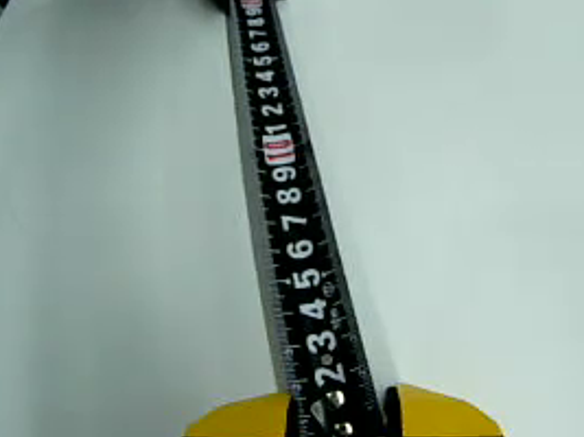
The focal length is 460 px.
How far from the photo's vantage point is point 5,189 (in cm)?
19.5

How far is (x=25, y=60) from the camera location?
0.799ft

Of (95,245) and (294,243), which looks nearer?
(294,243)

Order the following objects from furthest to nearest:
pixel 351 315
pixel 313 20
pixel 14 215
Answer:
pixel 313 20 → pixel 14 215 → pixel 351 315

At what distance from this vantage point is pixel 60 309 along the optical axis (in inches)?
6.36

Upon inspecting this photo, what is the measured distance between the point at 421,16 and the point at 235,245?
143 millimetres

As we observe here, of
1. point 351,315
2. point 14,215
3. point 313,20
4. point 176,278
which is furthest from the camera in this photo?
point 313,20

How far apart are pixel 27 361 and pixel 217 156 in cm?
11.4

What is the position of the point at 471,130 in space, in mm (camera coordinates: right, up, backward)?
(71, 34, -171)

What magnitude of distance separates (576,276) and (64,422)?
0.611 ft

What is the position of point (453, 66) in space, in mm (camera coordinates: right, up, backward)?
(71, 67, -187)

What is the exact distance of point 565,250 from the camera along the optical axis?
0.142 metres

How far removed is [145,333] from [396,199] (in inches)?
3.96

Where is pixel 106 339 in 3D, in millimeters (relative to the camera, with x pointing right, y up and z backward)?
(-67, -44, -153)

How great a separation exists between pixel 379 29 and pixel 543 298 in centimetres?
14.3

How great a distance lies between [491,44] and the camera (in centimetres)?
19.1

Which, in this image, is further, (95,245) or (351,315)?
(95,245)

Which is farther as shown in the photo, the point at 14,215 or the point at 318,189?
the point at 14,215

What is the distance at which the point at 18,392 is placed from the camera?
5.79 inches

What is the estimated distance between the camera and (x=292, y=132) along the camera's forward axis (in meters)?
0.175

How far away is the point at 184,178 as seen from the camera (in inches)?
7.11

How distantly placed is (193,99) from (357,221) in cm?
9.5

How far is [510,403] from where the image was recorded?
0.124 m
